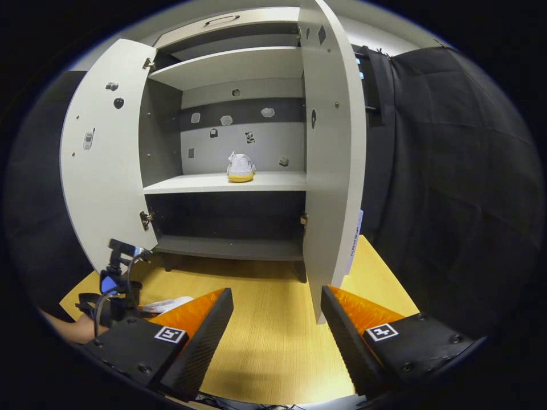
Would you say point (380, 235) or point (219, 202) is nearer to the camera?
point (219, 202)

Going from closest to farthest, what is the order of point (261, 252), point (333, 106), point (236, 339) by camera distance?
point (333, 106) → point (236, 339) → point (261, 252)

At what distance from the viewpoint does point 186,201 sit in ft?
2.493

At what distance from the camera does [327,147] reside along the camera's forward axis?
0.216 m

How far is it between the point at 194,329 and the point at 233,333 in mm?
373

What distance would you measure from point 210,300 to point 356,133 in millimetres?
193

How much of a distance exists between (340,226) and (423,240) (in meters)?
0.893

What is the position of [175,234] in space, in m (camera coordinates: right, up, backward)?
(-0.356, -0.119, -0.585)

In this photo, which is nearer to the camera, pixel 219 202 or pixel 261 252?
pixel 261 252

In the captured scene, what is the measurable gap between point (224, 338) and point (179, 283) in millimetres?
280

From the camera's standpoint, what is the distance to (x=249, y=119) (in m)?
0.621

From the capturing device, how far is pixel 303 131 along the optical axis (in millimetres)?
623

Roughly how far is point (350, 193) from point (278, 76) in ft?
2.164

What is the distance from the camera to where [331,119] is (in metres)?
0.185

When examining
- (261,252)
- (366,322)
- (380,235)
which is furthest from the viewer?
(380,235)

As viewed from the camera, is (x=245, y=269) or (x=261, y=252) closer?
(x=261, y=252)

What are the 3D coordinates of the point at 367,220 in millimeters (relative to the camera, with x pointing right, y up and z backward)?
(558, -99, -977)

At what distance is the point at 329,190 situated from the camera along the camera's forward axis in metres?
0.219

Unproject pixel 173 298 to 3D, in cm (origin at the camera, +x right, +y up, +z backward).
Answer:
(-30.5, -32.0, -42.0)

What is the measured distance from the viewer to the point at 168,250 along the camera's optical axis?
19.00 inches

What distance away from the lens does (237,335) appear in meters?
0.318

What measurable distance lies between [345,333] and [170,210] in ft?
2.303

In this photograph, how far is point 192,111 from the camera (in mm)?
613
